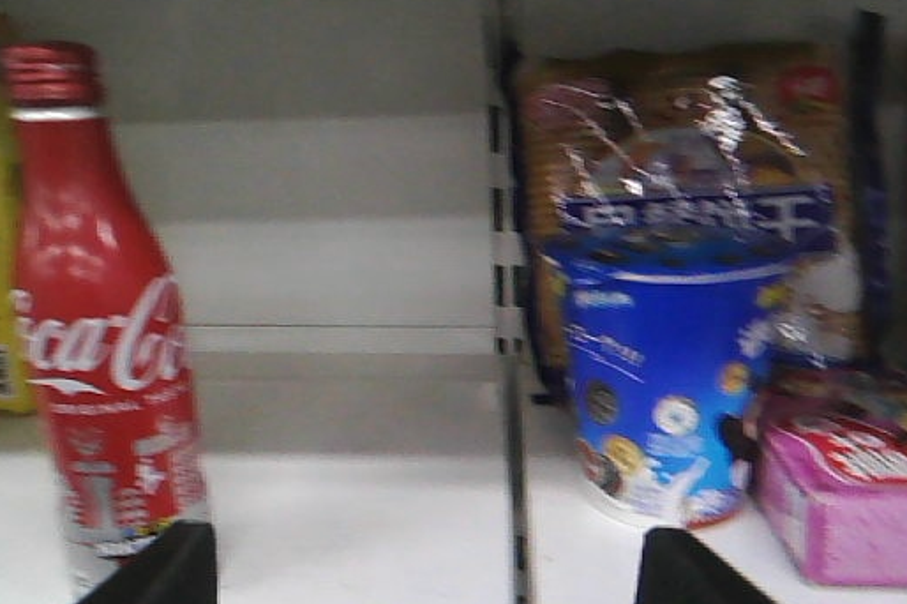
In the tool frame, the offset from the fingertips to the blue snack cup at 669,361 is 9.1 cm right, 4.4 cm down and 20.3 cm forward.
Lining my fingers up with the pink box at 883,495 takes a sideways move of 15.6 cm right.
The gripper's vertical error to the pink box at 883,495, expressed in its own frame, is 7.7 cm down.
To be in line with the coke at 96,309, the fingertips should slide 10.1 cm left.
